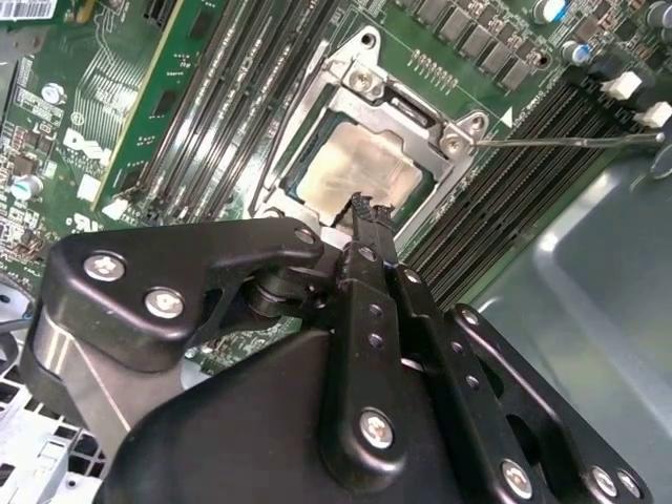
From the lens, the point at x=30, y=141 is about 17.0 cm away.
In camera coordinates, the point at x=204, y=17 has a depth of 13.6 cm.
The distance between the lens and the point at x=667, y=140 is 16.6 cm.
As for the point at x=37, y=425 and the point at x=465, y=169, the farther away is the point at x=37, y=425.
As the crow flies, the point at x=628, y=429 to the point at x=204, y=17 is 19.0 cm.
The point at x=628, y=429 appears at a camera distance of 13.0 cm.
